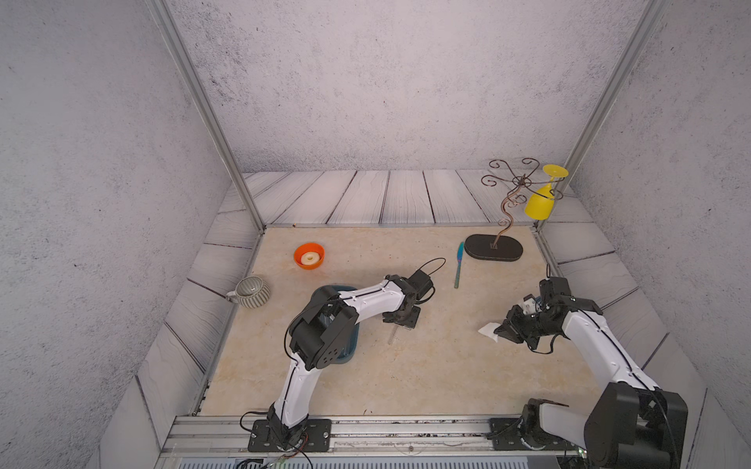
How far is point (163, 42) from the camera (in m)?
0.747
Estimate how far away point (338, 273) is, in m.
1.084
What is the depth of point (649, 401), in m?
0.425
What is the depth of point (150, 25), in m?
0.702
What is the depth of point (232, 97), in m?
0.888
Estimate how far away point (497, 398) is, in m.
0.808
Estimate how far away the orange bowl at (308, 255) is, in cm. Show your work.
Edges: (295, 248), (322, 262)
Real size ~ 11.6 cm
Size in the image = sqrt((322 - 295)**2 + (262 - 248)**2) = 30 px
Focal length ~ 300 px
Distance = focal length * real size / size in the image = 300 * 11.6 / 30 = 116.0 cm
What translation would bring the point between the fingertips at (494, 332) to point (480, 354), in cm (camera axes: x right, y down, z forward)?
-2.1, 8.4, 5.8
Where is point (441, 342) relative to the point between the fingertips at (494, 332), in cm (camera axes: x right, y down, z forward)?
-13.4, 5.7, 8.0
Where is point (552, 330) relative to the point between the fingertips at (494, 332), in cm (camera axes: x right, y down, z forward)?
7.3, -4.8, -15.3
